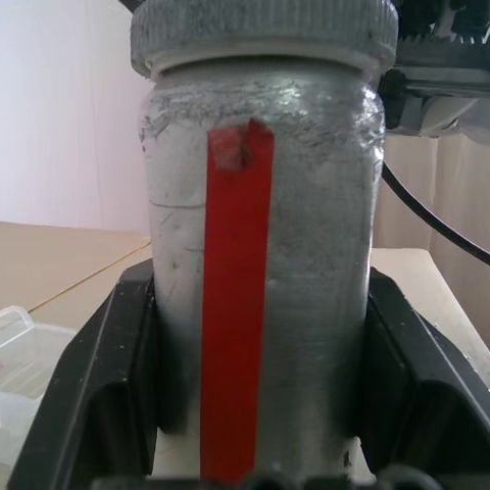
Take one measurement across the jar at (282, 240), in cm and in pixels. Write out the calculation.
Actual size ≈ 3.6 cm
Opposite edges: (152, 240), (371, 240)
Size in the image = 371 - 152 = 219 px
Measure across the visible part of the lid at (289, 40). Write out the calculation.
Actual size ≈ 4.3 cm
Opposite edges: (131, 40), (396, 40)
Size in the image = 396 - 131 = 265 px
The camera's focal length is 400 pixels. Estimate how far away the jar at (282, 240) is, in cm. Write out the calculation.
Depth = focal length × actual size / size in the image = 400 × 3.6 / 219 = 6.6 cm
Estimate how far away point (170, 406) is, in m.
0.073
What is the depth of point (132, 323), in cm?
6.6
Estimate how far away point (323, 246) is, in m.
0.061
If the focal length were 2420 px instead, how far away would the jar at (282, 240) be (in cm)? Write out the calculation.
Depth = focal length × actual size / size in the image = 2420 × 3.6 / 219 = 39.8 cm
